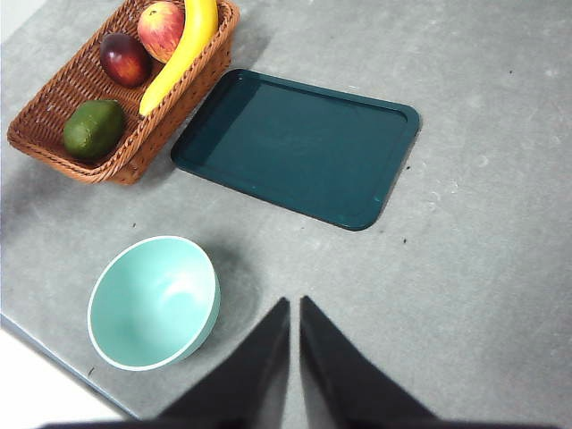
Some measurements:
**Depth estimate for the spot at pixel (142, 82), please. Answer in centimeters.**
~56.4 centimeters

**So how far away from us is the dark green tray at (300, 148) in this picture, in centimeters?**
~46.3 centimeters

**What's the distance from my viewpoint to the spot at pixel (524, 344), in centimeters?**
~32.7 centimeters

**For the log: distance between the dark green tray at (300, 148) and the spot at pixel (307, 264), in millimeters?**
~141 millimeters

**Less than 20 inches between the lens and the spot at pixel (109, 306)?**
yep

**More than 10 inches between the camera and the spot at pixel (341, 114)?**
yep

